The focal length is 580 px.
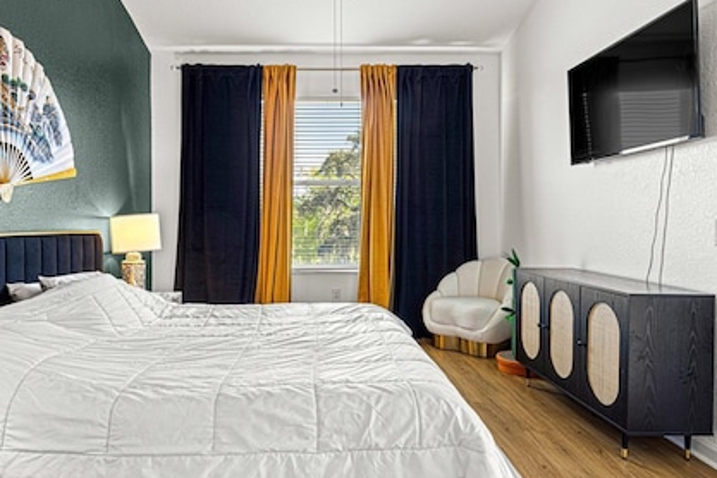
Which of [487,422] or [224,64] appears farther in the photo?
[224,64]

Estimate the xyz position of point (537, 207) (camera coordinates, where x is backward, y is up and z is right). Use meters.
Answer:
(-4.57, 0.25, 1.37)

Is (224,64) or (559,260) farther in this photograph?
(224,64)

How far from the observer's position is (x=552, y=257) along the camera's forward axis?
426 cm

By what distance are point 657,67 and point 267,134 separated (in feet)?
10.6

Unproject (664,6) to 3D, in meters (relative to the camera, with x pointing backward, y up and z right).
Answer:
(-2.89, 1.14, 1.48)

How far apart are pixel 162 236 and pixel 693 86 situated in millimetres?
4181

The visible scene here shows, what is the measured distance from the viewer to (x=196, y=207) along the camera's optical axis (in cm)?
511

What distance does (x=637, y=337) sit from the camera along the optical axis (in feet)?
8.43

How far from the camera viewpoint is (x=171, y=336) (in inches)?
101

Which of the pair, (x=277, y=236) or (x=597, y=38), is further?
(x=277, y=236)

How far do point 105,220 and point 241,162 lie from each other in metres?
1.52

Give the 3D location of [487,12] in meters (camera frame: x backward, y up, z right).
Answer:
(-4.63, 1.80, 1.02)

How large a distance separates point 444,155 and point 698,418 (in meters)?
3.16

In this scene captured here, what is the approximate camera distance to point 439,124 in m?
5.29

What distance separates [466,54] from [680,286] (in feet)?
10.7

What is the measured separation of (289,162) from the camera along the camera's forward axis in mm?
5153

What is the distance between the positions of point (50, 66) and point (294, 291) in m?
2.97

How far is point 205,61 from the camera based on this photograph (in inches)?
204

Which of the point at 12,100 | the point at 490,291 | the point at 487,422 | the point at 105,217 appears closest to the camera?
the point at 12,100

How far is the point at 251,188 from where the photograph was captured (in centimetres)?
512

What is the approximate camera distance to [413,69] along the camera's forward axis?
5.24 m

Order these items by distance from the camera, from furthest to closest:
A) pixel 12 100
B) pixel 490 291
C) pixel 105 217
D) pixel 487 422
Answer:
pixel 490 291
pixel 105 217
pixel 487 422
pixel 12 100
